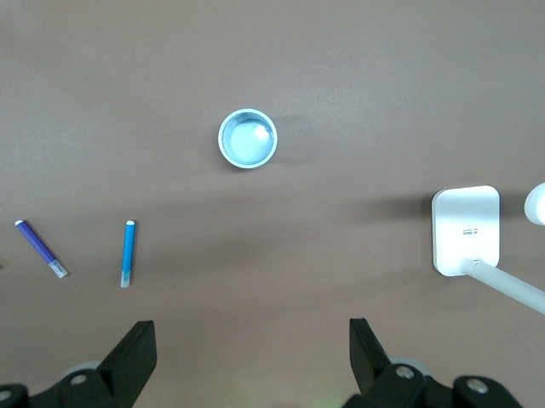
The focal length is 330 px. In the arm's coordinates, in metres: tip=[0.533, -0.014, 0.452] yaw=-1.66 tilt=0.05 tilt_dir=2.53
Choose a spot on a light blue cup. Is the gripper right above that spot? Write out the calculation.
Light blue cup: at (223, 139)
Going straight down, the gripper lands at: (271, 199)
Offset right in the picture ≈ -0.074 m
Offset up in the picture ≈ 0.108 m
Picture right, in the arm's axes = (cos(yaw), sin(yaw)) = (cos(-1.66), sin(-1.66)) = (-0.089, -0.996)
Picture up, in the arm's axes = (-sin(yaw), cos(yaw)) = (0.996, -0.089)
Move = offset right · picture right + offset up · picture up = -0.074 · (-0.089, -0.996) + 0.108 · (0.996, -0.089) = (0.114, 0.064) m
Target = tip + move = (0.533, -0.014) + (0.114, 0.064) = (0.647, 0.050) m
Length of the move = √(0.114² + 0.064²) = 0.131 m
Lined up (within 0.02 m)? 0.131 ≥ 0.02, so no
